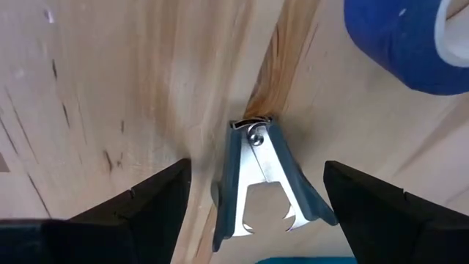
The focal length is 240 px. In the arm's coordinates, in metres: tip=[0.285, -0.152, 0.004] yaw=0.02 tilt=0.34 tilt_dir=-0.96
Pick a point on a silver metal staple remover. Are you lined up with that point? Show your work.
Silver metal staple remover: at (259, 160)
Where the gripper would land: (254, 165)
Offset right in the image ≈ -0.003 m
Offset up in the image ≈ 0.018 m
Image right, in the arm's axes = (cos(yaw), sin(yaw)) = (cos(0.02), sin(0.02)) = (1.000, 0.020)
Image up, in the arm's axes = (-sin(yaw), cos(yaw)) = (-0.020, 1.000)
Move = offset right × image right + offset up × image up = -0.003 × (1.000, 0.020) + 0.018 × (-0.020, 1.000) = (-0.003, 0.018) m
Goal = tip + move = (0.285, -0.152) + (-0.003, 0.018) = (0.282, -0.134) m
Length of the move = √((-0.003)² + 0.018²) = 0.018 m
Lined up (within 0.02 m)? 0.018 < 0.02, so yes
